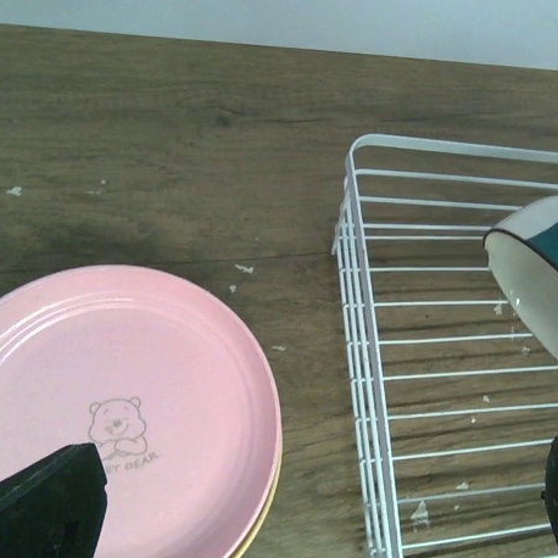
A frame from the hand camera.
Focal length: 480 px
Operator: Is the right half of the image free of the part of the pink plate near (123, 358)?
Robot: Yes.
Operator: To remove the part of the pink plate near (123, 358) from the shot by discarding one half, right or left, which half goes?
Robot: Left.
